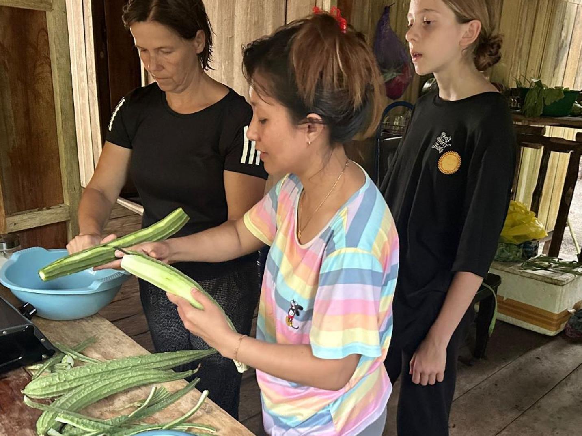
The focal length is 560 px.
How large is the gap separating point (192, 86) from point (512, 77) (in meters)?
4.44

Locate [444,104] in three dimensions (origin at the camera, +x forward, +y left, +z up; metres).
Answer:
(2.04, -0.55, 0.40)

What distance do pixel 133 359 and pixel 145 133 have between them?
3.17 ft

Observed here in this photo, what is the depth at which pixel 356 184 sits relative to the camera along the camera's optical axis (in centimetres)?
136

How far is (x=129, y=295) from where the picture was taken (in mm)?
4321

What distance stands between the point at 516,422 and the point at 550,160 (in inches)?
160

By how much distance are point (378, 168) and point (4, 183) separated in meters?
2.29

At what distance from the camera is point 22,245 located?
2869 mm

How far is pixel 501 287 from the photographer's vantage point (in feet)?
14.3

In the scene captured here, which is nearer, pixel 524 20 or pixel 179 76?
pixel 179 76

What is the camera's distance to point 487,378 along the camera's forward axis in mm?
3610

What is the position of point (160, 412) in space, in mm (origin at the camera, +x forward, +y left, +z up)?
(1315, 311, -465)

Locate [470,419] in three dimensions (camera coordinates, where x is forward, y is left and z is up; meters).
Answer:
(3.16, -1.02, -1.15)

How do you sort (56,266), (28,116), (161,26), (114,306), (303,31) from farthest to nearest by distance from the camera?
(114,306) → (28,116) → (161,26) → (56,266) → (303,31)

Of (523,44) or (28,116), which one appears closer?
(28,116)

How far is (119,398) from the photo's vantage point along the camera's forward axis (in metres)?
1.37

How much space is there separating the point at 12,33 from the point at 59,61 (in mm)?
231

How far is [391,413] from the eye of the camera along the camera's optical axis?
10.7 ft

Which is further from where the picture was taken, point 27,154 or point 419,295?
point 27,154

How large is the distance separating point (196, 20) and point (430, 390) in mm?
1600

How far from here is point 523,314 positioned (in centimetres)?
428

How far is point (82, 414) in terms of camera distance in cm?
127

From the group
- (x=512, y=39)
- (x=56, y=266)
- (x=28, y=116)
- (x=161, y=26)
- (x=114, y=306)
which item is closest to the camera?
(x=56, y=266)
